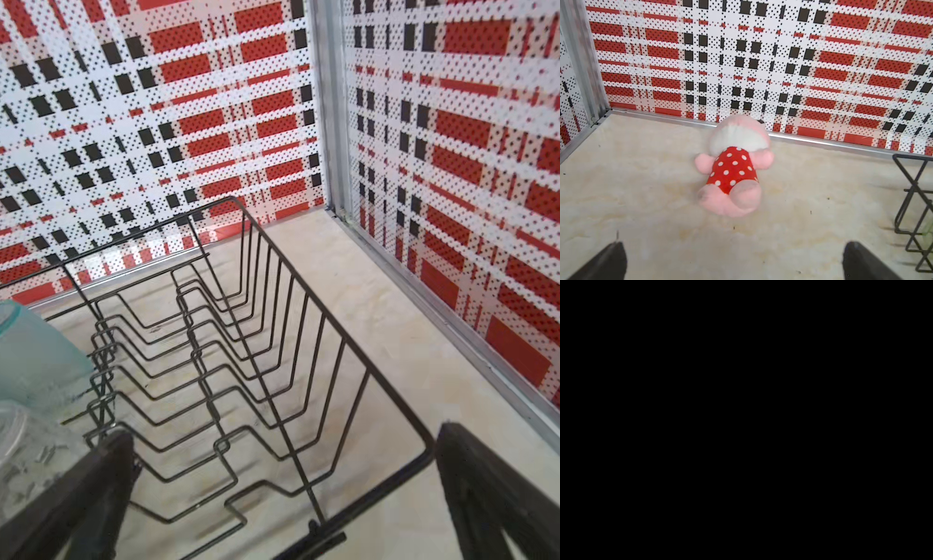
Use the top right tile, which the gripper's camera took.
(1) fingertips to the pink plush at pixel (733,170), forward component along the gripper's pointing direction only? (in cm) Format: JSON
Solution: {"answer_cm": 21.2}
